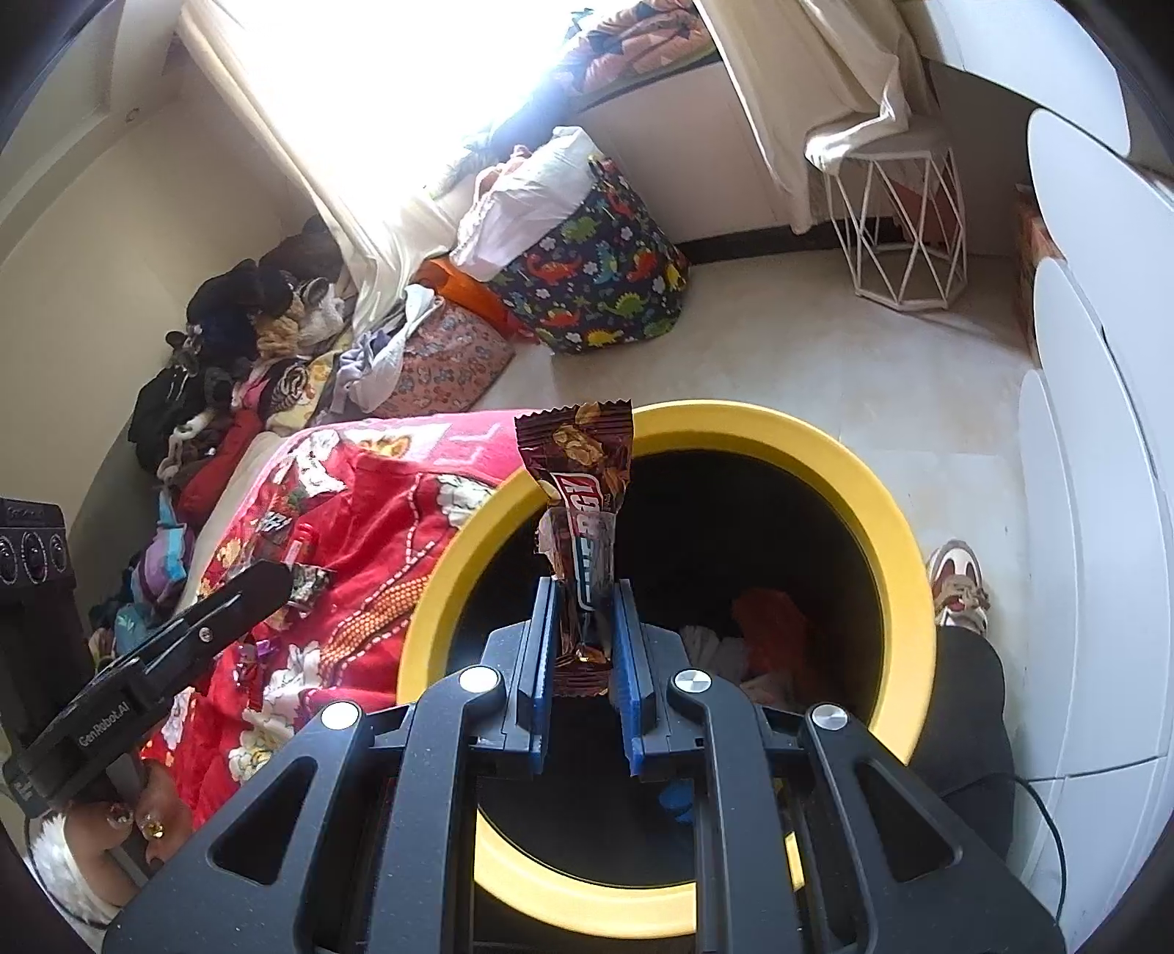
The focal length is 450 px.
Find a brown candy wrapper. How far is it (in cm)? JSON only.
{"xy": [577, 452], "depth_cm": 12.2}
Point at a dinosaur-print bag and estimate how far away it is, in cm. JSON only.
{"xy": [605, 276], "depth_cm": 107.8}
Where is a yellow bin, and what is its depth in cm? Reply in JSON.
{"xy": [739, 494], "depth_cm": 25.3}
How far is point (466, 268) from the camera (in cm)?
109.5
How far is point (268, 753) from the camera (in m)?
0.269
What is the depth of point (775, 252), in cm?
118.7
